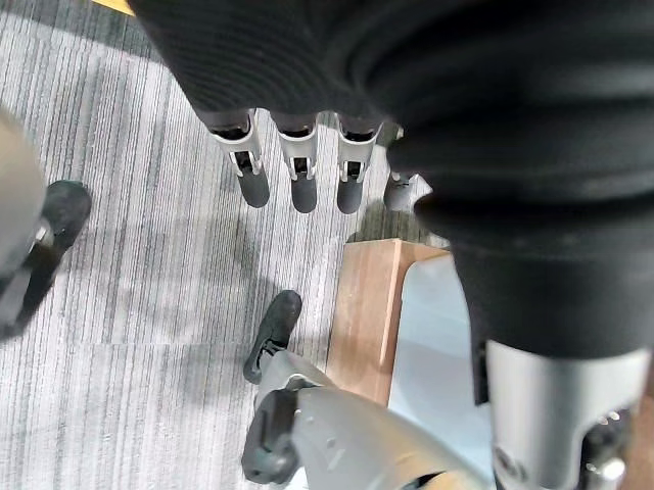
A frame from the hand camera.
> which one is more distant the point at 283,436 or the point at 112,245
point at 112,245
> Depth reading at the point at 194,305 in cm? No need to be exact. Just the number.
55
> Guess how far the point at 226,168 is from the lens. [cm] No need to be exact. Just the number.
56
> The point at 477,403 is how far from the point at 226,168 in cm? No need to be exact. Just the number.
58
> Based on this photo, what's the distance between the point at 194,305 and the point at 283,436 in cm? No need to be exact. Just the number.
35
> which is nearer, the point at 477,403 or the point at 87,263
point at 477,403
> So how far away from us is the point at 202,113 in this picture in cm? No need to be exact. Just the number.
9
